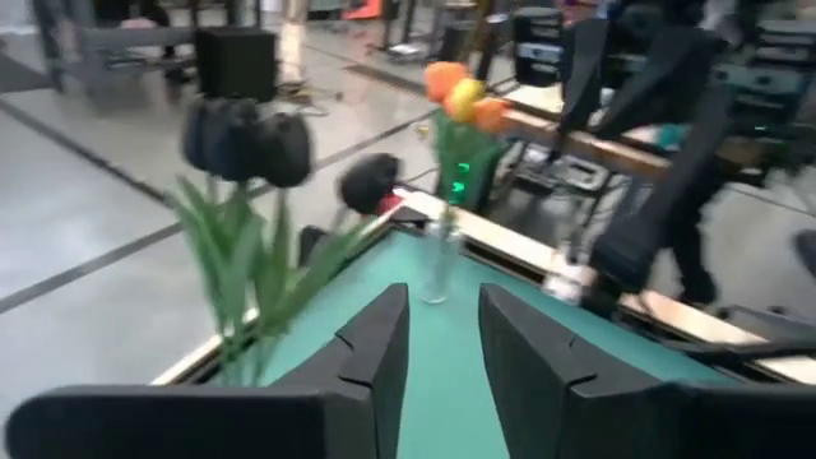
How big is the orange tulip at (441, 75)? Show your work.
Physical span ~ 4.4 cm
Edge pixels: (427, 90), (455, 62)
Apparent span = sqrt((455 - 427)**2 + (90 - 62)**2) = 40 px
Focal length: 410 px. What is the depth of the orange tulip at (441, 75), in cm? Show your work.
Depth = focal length * physical span / apparent span = 410 * 4.4 / 40 = 45.1 cm
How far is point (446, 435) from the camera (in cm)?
44.4
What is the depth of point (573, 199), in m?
2.711
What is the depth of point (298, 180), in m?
0.252
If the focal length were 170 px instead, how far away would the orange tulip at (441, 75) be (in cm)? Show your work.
Depth = focal length * physical span / apparent span = 170 * 4.4 / 40 = 18.7 cm
